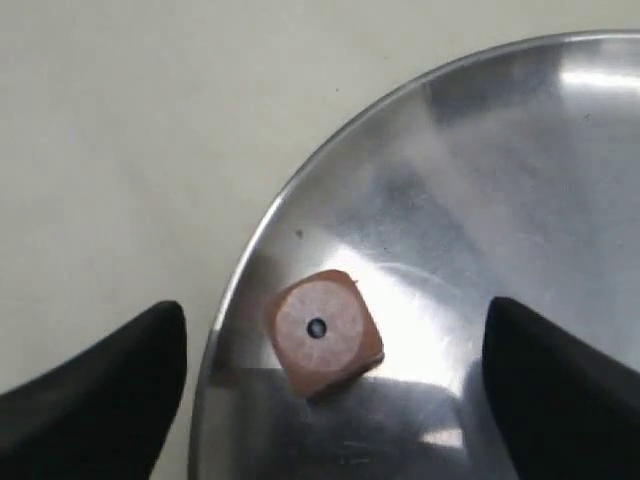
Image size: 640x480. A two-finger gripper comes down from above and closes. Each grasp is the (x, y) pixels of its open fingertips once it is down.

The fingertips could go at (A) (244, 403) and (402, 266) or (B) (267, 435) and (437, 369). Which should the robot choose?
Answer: A

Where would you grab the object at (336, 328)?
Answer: [[245, 371], [403, 300]]

